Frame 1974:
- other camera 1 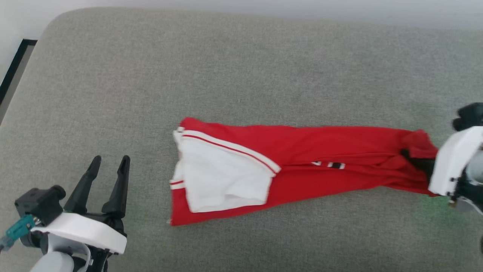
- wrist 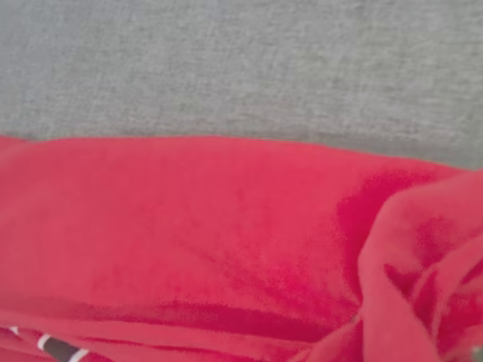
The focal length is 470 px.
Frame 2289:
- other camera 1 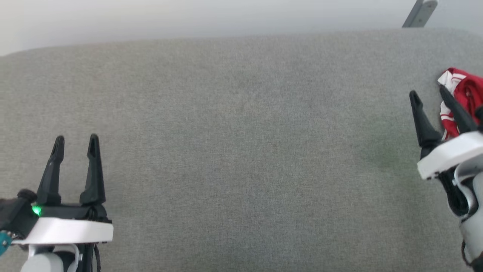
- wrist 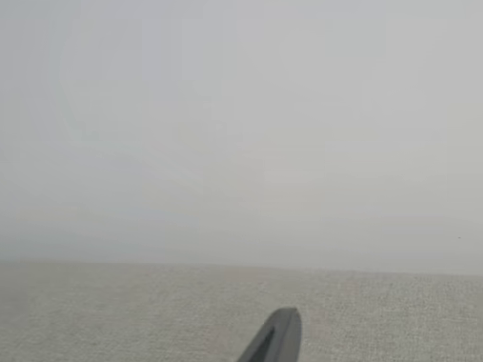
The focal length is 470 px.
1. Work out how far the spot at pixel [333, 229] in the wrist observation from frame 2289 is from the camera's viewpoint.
I'd estimate 56.7cm.
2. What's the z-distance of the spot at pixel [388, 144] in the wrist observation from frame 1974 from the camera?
Somewhere near 13.3cm.
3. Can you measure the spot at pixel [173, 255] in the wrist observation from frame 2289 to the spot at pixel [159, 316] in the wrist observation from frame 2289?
Best guess: 27.9cm.
